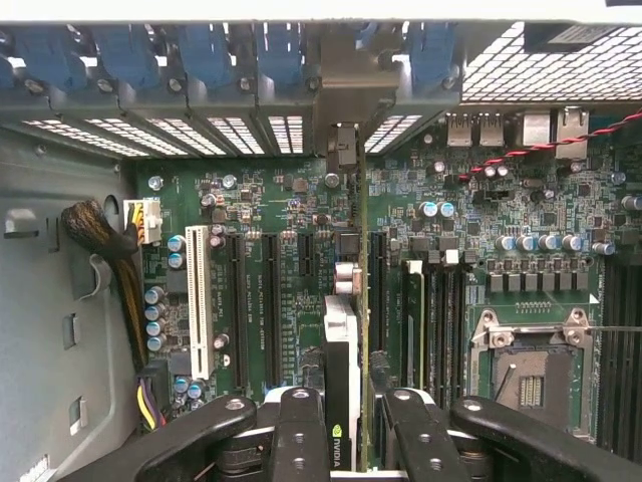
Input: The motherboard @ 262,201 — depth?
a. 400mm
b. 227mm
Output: b
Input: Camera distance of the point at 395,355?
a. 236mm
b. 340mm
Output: a
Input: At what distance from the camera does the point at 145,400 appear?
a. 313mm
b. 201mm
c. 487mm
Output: b
